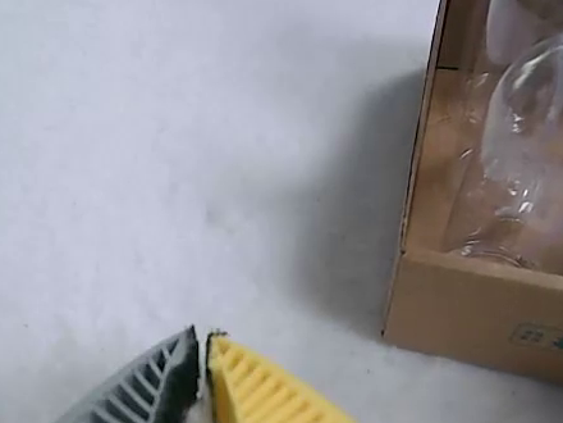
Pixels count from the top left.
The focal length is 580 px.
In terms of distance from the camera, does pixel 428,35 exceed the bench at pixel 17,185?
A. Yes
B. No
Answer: A
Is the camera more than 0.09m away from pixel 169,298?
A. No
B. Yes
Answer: B
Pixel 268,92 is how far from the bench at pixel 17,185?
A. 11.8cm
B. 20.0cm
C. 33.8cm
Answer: A
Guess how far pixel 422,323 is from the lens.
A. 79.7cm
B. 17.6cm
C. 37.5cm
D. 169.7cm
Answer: B
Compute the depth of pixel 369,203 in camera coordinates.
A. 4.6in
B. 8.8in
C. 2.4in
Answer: B
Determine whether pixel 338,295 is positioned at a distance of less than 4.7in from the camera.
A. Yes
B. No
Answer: B
